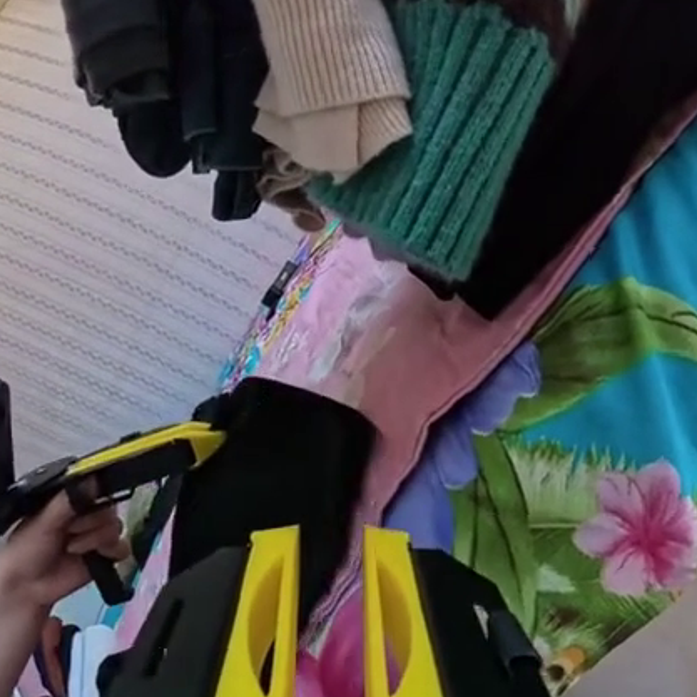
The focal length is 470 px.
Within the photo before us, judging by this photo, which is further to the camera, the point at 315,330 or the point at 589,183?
the point at 315,330

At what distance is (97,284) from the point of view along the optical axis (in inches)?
83.91

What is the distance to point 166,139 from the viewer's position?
0.845ft

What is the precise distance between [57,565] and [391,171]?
35.1 centimetres

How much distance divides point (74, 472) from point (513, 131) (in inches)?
12.97

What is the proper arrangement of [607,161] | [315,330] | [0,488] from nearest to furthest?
[607,161] → [0,488] → [315,330]

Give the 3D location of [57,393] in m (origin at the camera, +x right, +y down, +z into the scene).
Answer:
(-1.506, 0.132, 2.212)

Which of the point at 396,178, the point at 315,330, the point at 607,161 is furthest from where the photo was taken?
the point at 315,330

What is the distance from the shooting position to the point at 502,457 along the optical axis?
21.1 cm

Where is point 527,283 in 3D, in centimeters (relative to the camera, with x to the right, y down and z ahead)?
(8.8, -3.7, 23.5)

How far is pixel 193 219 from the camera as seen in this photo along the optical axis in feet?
6.987

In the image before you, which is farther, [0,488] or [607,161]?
[0,488]

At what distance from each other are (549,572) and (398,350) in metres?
0.166

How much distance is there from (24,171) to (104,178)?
0.415 metres

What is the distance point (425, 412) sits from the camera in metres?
0.240

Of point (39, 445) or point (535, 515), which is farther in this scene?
point (39, 445)

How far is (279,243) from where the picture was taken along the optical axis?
2.205 m

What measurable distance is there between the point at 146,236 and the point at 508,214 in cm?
218.8

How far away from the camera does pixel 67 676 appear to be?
0.808 m

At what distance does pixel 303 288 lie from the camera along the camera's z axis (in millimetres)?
1167

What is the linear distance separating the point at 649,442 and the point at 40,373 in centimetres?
262.3

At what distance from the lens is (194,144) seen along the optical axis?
25.0 centimetres

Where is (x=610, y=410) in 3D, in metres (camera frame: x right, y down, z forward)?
(0.115, 0.019, 0.190)
